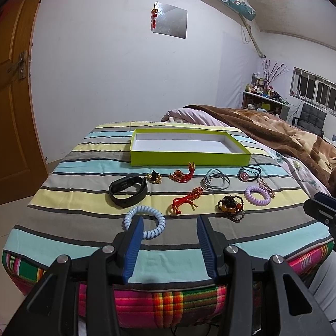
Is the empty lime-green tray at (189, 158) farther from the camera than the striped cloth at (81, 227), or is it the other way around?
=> empty lime-green tray
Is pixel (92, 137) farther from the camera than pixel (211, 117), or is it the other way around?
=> pixel (211, 117)
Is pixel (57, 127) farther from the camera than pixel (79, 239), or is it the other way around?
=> pixel (57, 127)
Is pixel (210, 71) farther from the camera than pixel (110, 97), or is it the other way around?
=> pixel (210, 71)
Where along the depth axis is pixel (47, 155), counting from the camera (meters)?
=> 1.108
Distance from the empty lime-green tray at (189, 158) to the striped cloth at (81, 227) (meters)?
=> 0.241
